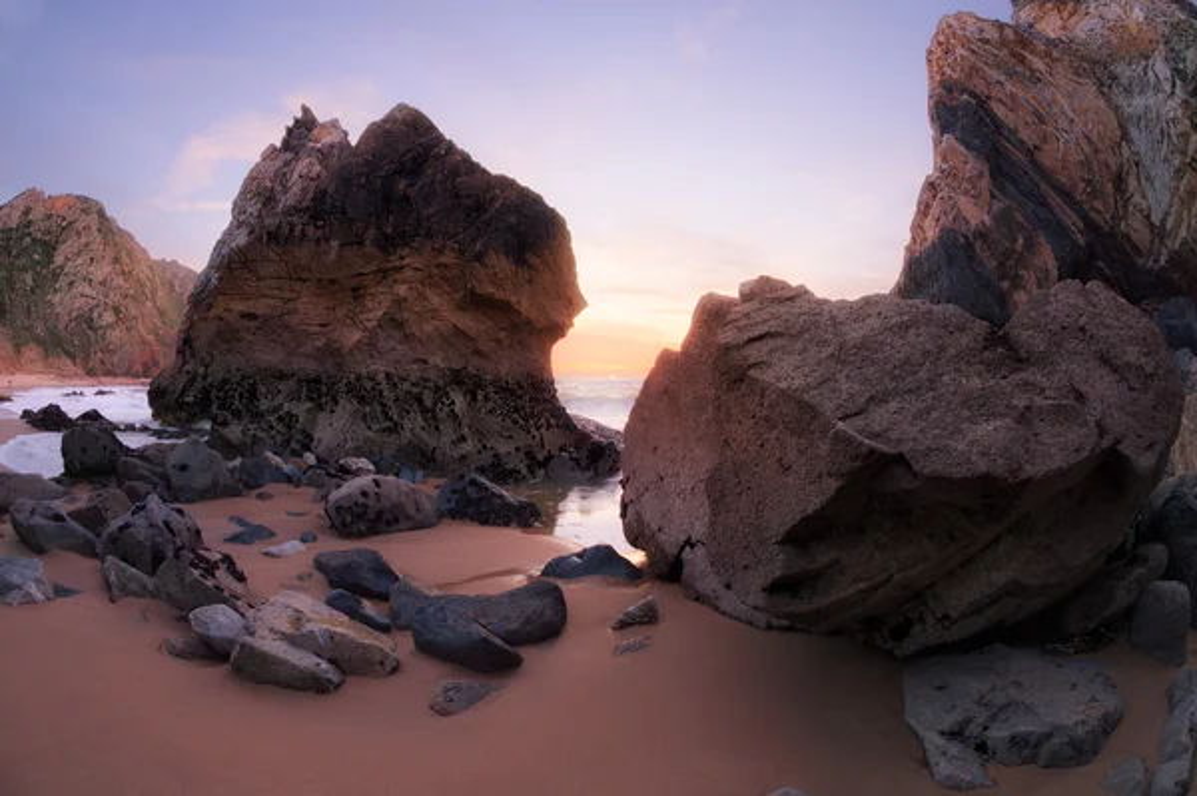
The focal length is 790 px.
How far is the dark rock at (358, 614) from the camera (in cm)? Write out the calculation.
Endpoints: (327, 593), (392, 627)
Actual size ≈ 33.7 cm
Size in the image = √((392 - 327)² + (627 - 593)²) = 73 px
Depth = focal length · actual size / size in the image = 790 · 33.7 / 73 = 364.7 cm
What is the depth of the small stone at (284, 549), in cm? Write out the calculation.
Endpoints: (264, 555), (304, 543)
Actual size ≈ 25.9 cm
Size in the image = √((304 - 264)² + (555 - 543)²) = 42 px
Depth = focal length · actual size / size in the image = 790 · 25.9 / 42 = 487.2 cm
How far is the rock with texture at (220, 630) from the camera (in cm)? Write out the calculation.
Endpoints: (188, 613), (235, 645)
Actual size ≈ 21.9 cm
Size in the image = √((235 - 188)² + (645 - 613)²) = 57 px
Depth = focal length · actual size / size in the image = 790 · 21.9 / 57 = 303.5 cm
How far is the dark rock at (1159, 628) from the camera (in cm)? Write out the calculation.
Endpoints: (1161, 580), (1162, 662)
Actual size ≈ 26.7 cm
Size in the image = √((1162 - 1161)² + (662 - 580)²) = 82 px
Depth = focal length · actual size / size in the image = 790 · 26.7 / 82 = 257.2 cm
